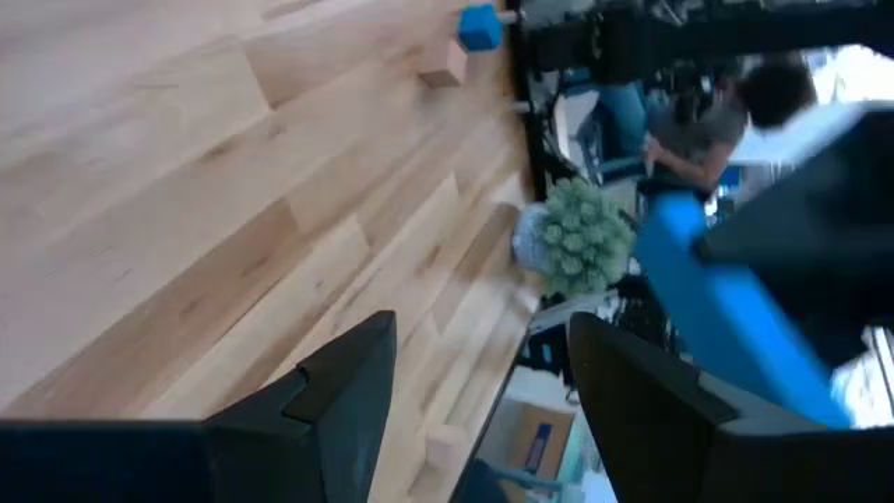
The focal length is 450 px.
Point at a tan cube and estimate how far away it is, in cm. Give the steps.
Pixel: (439, 64)
Opposite edges: (418, 62), (465, 62)
Size in pixels = 465 - 418 = 47 px
Real size ≈ 4.1 cm
Depth = focal length · real size / size in pixels = 450 · 4.1 / 47 = 39.3 cm
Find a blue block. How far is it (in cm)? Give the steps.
Pixel: (479, 21)
Opposite edges: (458, 27), (502, 27)
Size in pixels = 502 - 458 = 44 px
Real size ≈ 4.2 cm
Depth = focal length · real size / size in pixels = 450 · 4.2 / 44 = 43.0 cm
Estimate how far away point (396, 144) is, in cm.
36.1
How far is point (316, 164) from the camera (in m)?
0.291
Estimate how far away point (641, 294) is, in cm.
64.8
